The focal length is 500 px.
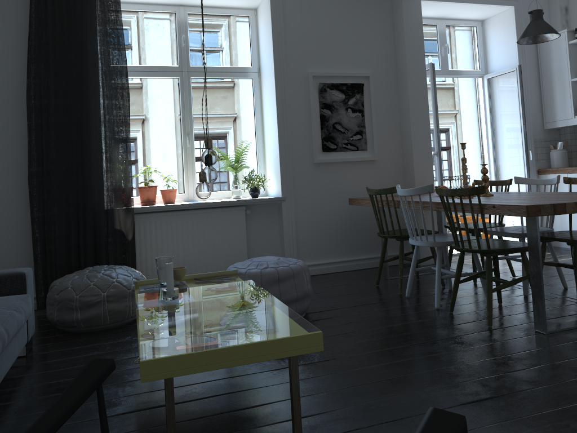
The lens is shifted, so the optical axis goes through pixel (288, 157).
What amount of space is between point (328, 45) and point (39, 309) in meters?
3.47

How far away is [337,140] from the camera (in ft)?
16.2

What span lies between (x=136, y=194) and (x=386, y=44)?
2.95 meters

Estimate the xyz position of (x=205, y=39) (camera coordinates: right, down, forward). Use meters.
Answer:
(-0.85, -1.20, 5.08)

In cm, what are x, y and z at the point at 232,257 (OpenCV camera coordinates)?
(-52, 92, 456)

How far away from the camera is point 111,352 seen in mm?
2843

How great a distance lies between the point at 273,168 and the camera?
491 cm

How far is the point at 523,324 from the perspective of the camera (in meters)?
2.90

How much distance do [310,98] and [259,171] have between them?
93cm

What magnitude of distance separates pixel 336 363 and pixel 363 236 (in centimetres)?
254

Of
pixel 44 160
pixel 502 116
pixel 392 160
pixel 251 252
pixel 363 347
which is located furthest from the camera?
pixel 502 116

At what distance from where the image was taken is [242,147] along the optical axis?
5.13 m

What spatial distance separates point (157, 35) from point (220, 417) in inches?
152

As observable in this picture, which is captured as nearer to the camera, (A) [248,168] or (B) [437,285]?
(B) [437,285]

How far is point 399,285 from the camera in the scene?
3.82m

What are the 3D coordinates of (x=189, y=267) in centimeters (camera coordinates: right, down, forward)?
(-89, 99, 444)

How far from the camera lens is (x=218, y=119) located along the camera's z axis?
5073 mm

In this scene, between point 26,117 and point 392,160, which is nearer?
point 26,117

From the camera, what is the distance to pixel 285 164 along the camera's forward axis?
4729 mm

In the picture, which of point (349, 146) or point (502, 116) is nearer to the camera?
point (349, 146)

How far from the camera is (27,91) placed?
3.98 meters

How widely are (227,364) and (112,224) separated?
2.84 meters

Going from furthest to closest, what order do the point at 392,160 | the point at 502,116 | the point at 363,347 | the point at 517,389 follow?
the point at 502,116 → the point at 392,160 → the point at 363,347 → the point at 517,389
